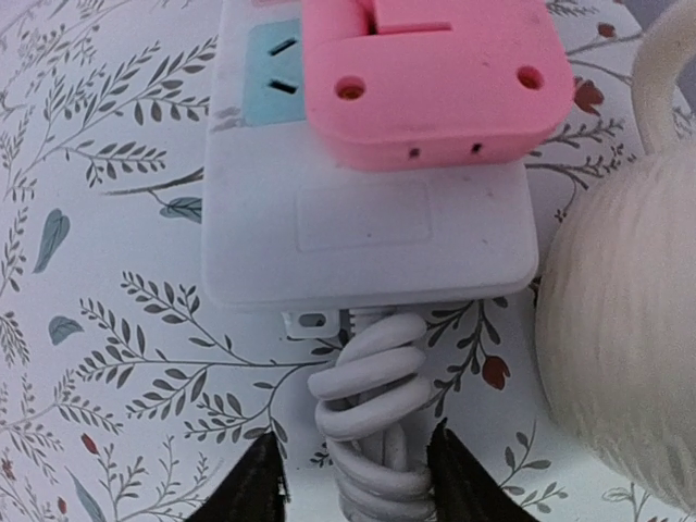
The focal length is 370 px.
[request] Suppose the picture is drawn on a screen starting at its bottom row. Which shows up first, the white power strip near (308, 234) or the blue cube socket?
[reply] The white power strip.
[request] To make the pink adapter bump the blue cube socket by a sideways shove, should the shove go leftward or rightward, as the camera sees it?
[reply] Leftward.
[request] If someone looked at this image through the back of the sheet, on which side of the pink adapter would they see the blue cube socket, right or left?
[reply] Right.
